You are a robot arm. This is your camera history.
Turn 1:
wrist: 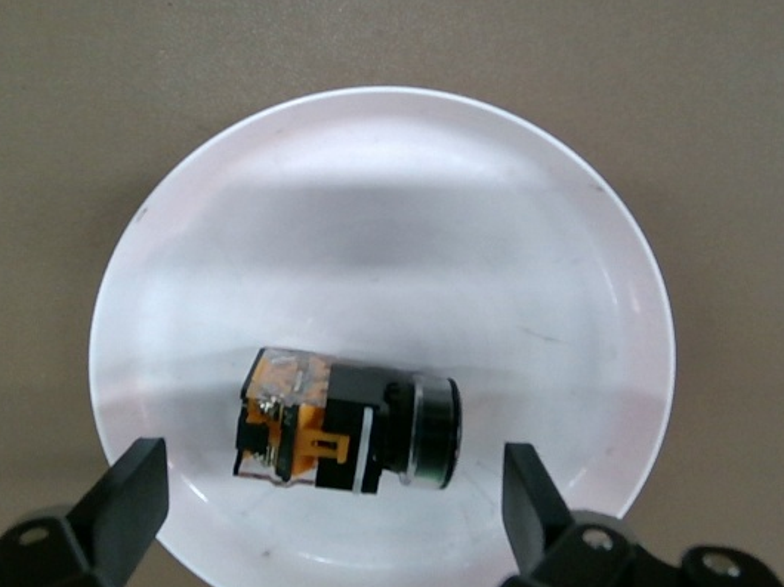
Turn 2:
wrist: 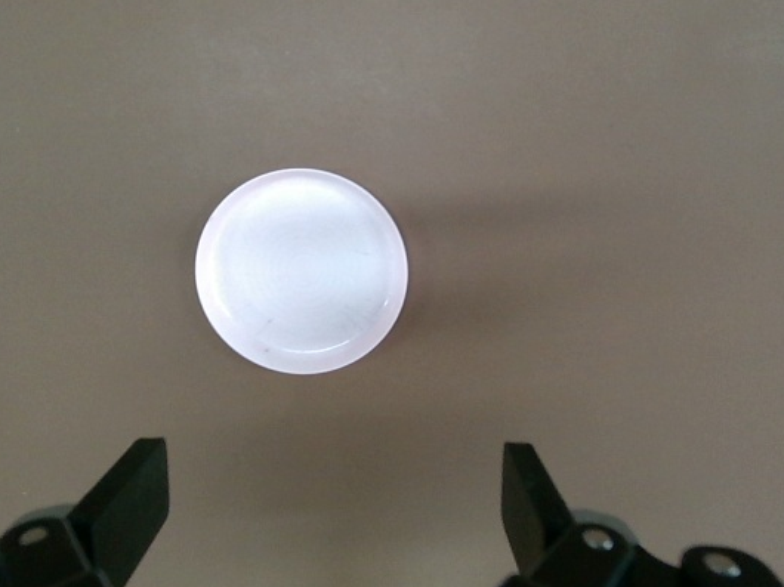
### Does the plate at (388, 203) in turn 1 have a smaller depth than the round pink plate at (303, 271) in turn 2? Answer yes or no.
Yes.

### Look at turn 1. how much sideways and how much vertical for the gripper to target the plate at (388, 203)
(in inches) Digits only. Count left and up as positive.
[-0.6, 2.8]

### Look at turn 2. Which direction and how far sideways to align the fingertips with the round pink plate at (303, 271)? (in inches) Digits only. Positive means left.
2.1

